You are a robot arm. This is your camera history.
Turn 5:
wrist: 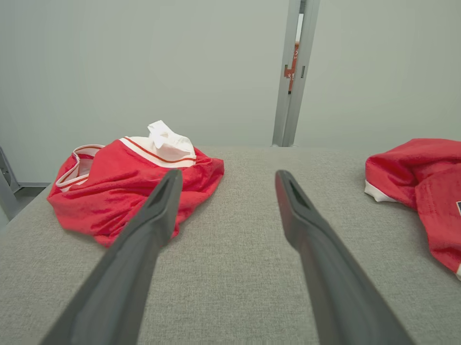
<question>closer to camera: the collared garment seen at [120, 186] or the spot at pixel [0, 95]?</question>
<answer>the collared garment seen at [120, 186]</answer>
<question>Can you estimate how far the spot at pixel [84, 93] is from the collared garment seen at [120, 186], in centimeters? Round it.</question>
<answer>around 60 cm</answer>
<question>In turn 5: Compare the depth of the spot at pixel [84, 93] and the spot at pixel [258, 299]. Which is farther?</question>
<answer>the spot at pixel [84, 93]</answer>
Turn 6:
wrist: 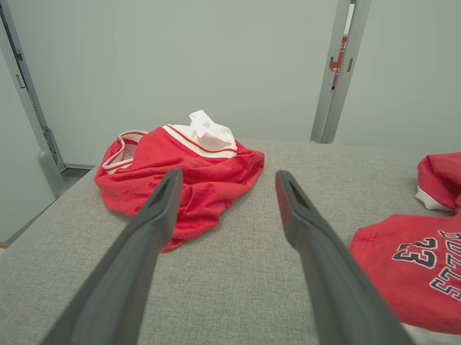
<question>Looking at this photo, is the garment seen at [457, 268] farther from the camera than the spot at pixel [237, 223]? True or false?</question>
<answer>false</answer>
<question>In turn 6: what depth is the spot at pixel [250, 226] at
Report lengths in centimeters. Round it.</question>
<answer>around 27 cm</answer>
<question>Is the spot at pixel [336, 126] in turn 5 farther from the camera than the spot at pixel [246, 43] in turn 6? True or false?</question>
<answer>true</answer>
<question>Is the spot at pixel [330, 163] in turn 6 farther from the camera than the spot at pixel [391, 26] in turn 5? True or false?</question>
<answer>false</answer>
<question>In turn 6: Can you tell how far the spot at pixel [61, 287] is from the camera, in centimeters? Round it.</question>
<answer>around 21 cm</answer>
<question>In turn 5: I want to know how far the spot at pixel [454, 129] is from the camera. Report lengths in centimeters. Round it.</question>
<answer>around 81 cm</answer>
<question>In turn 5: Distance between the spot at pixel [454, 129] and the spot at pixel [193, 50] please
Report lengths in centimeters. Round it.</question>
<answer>around 93 cm</answer>
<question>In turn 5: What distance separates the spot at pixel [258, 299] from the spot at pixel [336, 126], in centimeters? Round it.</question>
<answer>around 71 cm</answer>
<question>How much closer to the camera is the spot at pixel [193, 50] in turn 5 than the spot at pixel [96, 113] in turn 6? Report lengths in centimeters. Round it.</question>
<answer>14 cm</answer>
